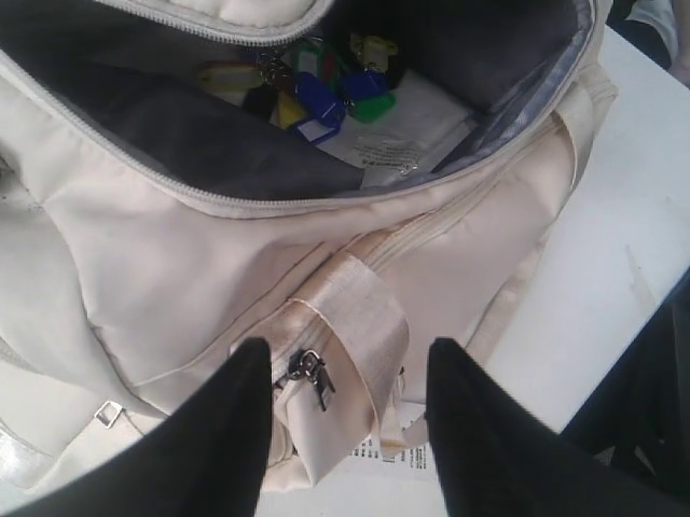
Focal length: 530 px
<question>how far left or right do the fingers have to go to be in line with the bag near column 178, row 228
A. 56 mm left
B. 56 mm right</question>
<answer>A</answer>
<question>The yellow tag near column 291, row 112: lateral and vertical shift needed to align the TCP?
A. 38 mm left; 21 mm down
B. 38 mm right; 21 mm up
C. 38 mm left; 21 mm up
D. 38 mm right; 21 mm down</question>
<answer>C</answer>
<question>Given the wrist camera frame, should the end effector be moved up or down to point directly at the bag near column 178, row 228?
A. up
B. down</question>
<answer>A</answer>
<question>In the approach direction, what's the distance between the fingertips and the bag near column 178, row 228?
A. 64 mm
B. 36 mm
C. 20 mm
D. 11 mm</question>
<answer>A</answer>
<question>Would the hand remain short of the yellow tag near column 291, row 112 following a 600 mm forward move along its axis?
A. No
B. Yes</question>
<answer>A</answer>
